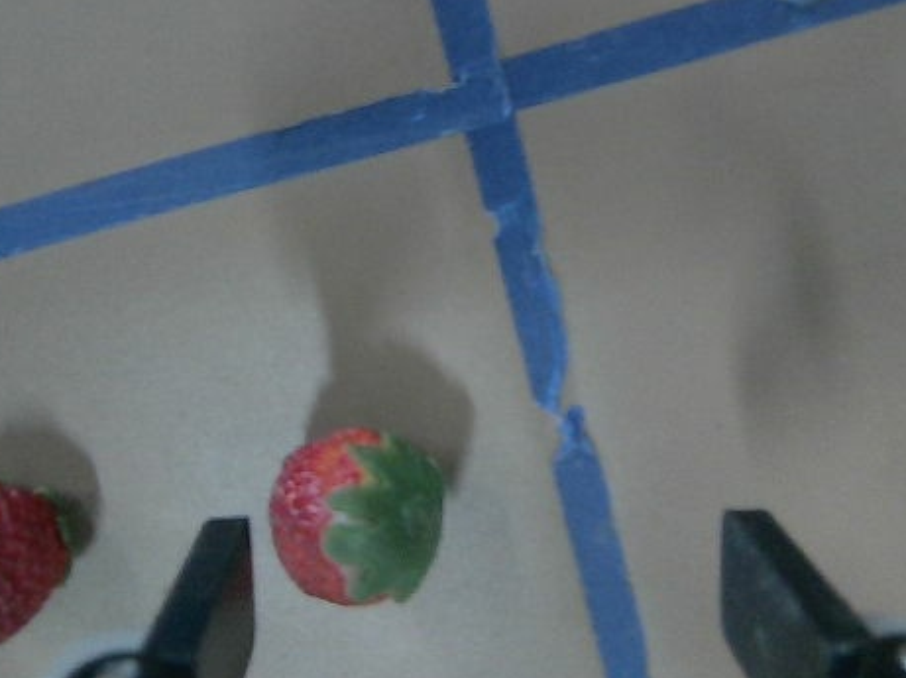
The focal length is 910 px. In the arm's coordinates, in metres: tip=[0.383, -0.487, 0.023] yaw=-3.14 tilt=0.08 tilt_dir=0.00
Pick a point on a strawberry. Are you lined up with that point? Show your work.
Strawberry: pixel (356, 496)
Going straight down, the gripper lands at: (484, 493)
Error right in the picture: about -0.022 m
Error up in the picture: about 0.009 m
Picture right, in the arm's axes = (cos(yaw), sin(yaw)) = (cos(-3.14), sin(-3.14)) = (-1.000, -0.002)
Picture up, in the arm's axes = (-sin(yaw), cos(yaw)) = (0.002, -1.000)
Move = error right * picture right + error up * picture up = -0.022 * (-1.000, -0.002) + 0.009 * (0.002, -1.000) = (0.022, -0.009) m
Target = tip + move = (0.383, -0.487) + (0.022, -0.009) = (0.405, -0.496) m
Length of the move = sqrt(0.022^2 + (-0.009)^2) = 0.024 m
Lined up (within 0.02 m)? 0.024 >= 0.02, so no
